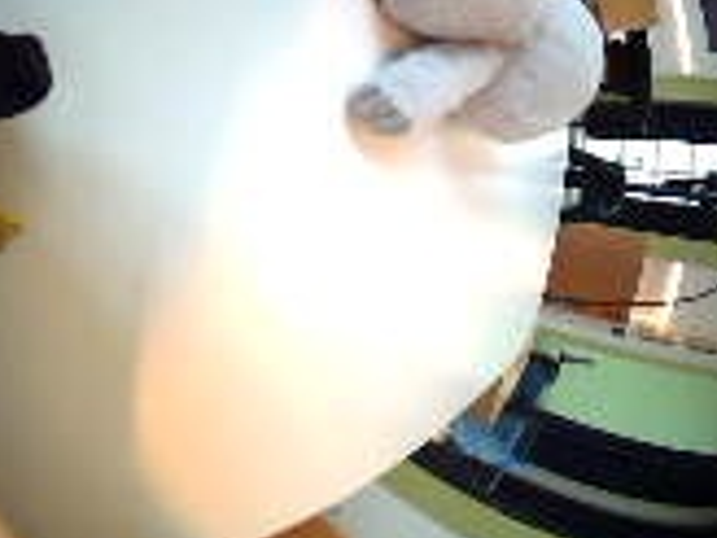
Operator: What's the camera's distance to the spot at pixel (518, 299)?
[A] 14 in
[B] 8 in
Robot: [A] 14 in
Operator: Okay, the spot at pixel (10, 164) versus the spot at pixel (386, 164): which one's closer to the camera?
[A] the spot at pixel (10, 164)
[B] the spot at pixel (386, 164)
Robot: [A] the spot at pixel (10, 164)
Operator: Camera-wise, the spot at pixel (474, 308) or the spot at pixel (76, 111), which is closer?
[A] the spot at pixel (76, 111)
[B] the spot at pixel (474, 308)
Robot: [A] the spot at pixel (76, 111)
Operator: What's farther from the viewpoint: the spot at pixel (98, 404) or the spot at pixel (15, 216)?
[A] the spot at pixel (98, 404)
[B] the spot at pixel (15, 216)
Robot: [A] the spot at pixel (98, 404)
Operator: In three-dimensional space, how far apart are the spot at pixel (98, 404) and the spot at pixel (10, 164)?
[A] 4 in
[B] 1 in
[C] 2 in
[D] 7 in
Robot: [A] 4 in
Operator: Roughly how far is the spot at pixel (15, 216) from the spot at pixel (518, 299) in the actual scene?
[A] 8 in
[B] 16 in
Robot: [B] 16 in
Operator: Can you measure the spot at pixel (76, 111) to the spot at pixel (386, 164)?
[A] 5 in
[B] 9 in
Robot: [A] 5 in
